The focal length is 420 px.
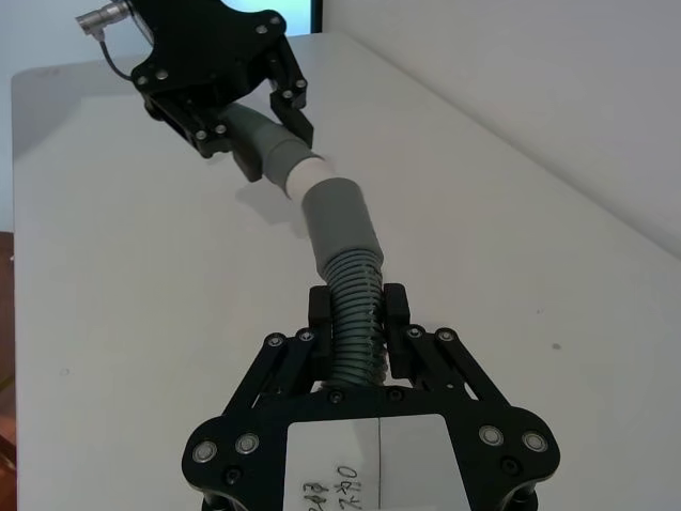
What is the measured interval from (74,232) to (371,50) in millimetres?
500

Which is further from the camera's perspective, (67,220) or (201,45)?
(67,220)

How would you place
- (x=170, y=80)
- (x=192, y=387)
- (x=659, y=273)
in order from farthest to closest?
(x=659, y=273)
(x=192, y=387)
(x=170, y=80)

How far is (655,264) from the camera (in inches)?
13.38

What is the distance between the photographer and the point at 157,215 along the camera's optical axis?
1.264 feet

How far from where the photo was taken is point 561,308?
1.038ft

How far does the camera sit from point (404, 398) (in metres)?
0.121

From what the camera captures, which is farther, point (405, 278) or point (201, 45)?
point (405, 278)

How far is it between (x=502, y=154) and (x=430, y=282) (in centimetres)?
20.0

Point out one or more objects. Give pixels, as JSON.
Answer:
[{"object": "grey cuff", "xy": [341, 217]}]

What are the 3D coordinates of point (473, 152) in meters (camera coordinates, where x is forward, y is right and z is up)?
(0.452, 0.143, 0.112)

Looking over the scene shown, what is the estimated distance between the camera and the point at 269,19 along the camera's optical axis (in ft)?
0.747

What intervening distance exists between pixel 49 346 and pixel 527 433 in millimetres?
310

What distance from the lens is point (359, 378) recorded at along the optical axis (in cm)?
14.9

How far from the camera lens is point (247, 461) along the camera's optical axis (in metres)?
0.104

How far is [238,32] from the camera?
0.732 feet

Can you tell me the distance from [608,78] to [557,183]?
0.325ft

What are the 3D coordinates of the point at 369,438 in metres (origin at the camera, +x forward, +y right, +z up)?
(0.106, 0.007, -0.046)
